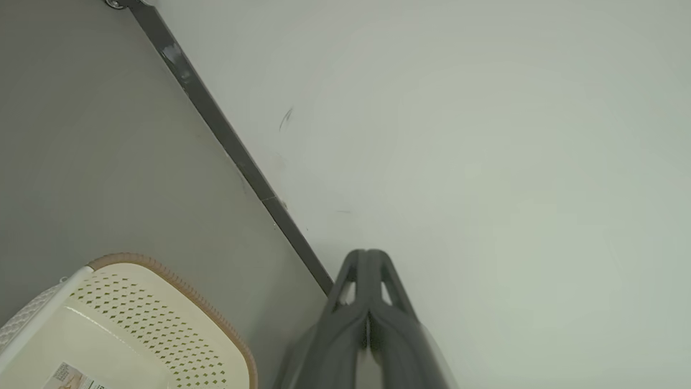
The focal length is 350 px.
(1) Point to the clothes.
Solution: Not in view.
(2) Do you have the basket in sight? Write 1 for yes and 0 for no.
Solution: 1
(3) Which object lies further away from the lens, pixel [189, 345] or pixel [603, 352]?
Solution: pixel [603, 352]
